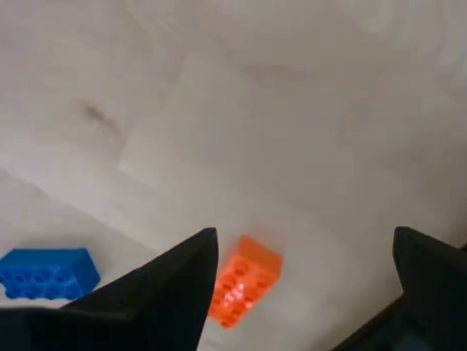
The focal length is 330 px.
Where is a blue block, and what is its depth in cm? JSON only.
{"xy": [52, 274], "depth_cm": 22.9}
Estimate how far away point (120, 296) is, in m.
0.062
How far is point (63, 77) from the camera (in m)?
0.178
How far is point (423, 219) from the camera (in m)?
0.193
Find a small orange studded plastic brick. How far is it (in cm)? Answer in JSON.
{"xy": [249, 274], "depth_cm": 21.0}
